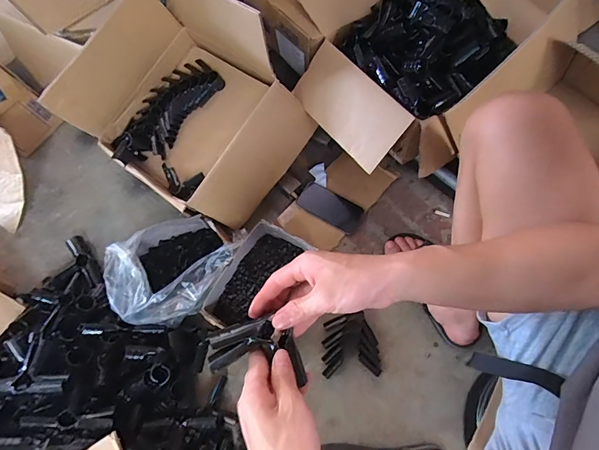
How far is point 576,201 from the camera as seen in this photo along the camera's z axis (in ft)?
1.361

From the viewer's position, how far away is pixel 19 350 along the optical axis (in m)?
0.685

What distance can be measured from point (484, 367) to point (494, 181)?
264mm

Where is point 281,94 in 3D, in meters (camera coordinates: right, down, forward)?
(-0.034, -0.263, 0.752)

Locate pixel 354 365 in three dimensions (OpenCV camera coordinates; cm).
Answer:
(10.8, 26.9, 73.7)

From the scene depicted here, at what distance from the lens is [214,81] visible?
85.4 cm

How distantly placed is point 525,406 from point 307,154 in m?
0.640

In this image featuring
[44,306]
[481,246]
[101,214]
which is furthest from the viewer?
[101,214]

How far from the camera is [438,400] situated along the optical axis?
2.287ft

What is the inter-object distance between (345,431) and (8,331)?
0.645m

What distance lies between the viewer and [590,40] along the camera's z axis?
3.010ft

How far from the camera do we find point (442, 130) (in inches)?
26.47

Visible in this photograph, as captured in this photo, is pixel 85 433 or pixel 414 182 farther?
pixel 414 182

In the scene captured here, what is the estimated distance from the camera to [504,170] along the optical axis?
42.4 centimetres

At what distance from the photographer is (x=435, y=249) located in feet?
1.189

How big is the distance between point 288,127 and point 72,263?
549 mm

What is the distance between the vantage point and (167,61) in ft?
2.917

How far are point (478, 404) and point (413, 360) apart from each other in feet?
0.441

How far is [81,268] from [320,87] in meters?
0.641

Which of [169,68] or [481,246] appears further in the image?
[169,68]

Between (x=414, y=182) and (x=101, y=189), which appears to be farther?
(x=101, y=189)

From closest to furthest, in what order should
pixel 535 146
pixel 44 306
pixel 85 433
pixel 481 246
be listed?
pixel 481 246 → pixel 535 146 → pixel 85 433 → pixel 44 306

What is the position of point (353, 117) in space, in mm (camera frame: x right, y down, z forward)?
(110, -216, 742)
